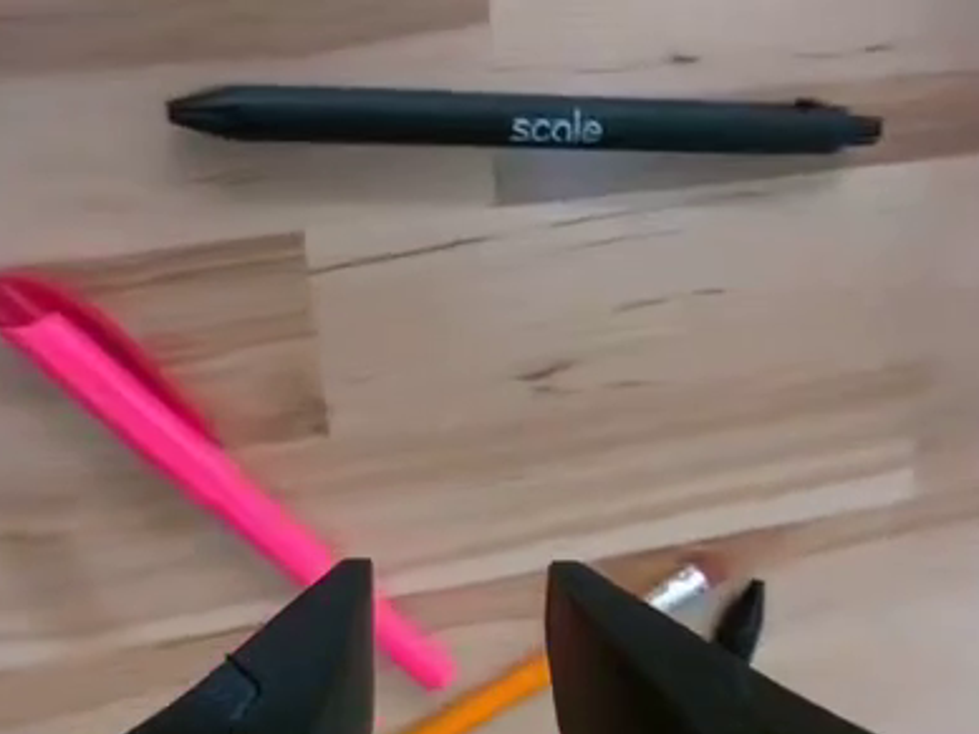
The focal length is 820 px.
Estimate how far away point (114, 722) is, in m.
0.20
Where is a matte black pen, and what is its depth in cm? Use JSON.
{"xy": [523, 119], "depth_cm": 15.4}
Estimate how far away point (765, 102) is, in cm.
17.2
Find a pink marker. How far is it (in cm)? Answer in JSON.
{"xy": [190, 460], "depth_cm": 16.6}
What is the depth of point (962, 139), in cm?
18.4
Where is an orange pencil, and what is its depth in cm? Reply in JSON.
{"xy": [452, 720], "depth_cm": 21.1}
